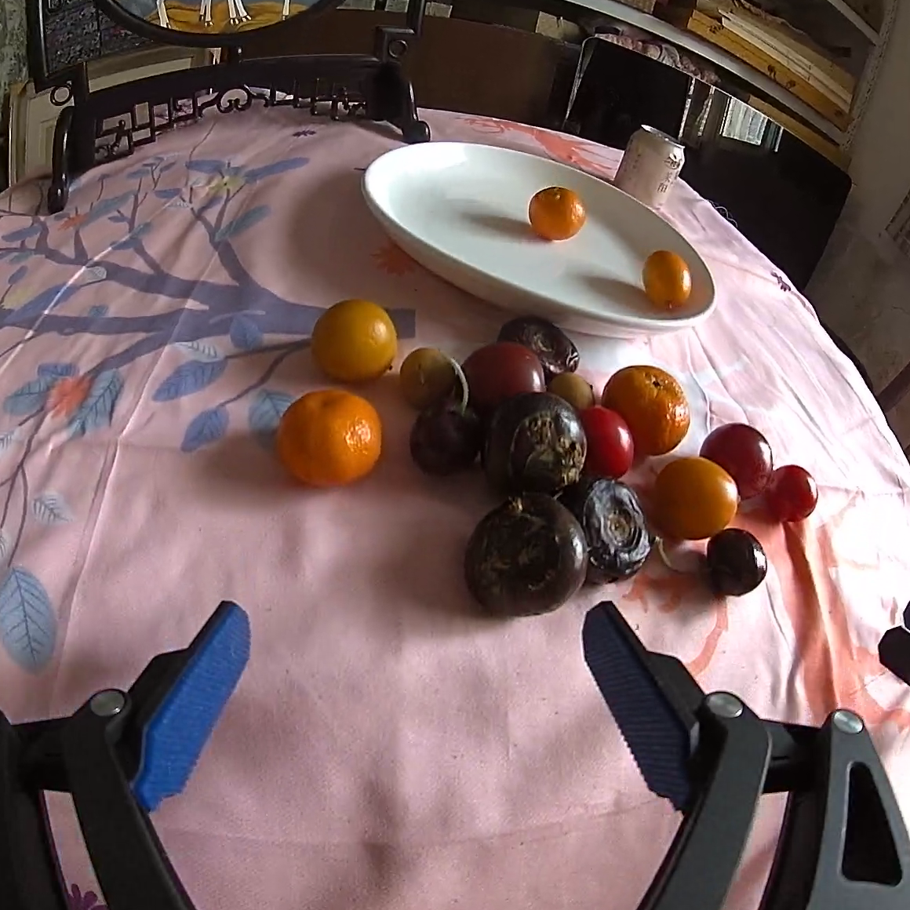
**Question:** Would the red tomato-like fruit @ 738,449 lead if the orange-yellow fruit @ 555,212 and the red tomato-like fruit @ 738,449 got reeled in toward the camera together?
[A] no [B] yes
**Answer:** B

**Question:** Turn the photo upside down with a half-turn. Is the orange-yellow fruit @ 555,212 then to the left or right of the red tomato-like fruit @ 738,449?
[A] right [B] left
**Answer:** A

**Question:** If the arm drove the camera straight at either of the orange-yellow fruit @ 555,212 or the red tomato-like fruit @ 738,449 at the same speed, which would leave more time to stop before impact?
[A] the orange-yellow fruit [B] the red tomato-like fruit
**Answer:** A

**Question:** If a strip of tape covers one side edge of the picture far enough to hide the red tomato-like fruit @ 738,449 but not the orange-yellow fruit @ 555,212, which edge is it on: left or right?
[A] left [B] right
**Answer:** B

